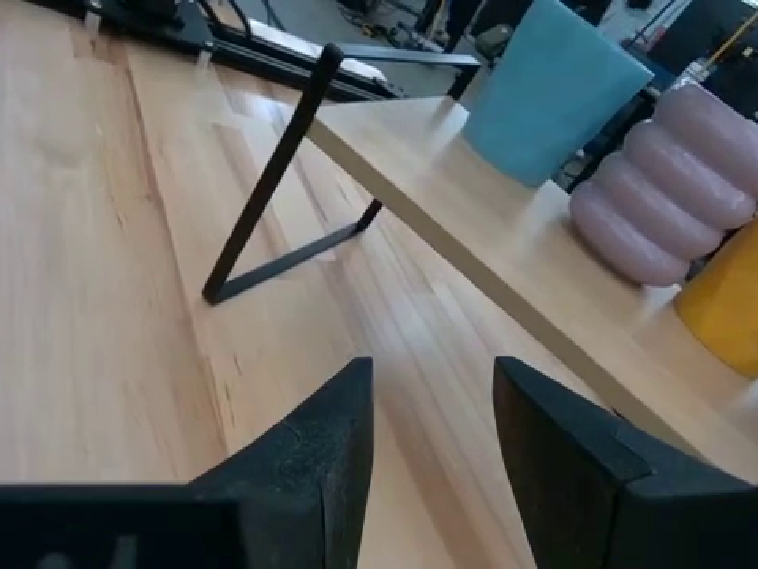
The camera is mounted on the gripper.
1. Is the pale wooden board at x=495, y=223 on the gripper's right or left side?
Hmm, right.
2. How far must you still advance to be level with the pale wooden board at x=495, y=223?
7.0 inches ahead.
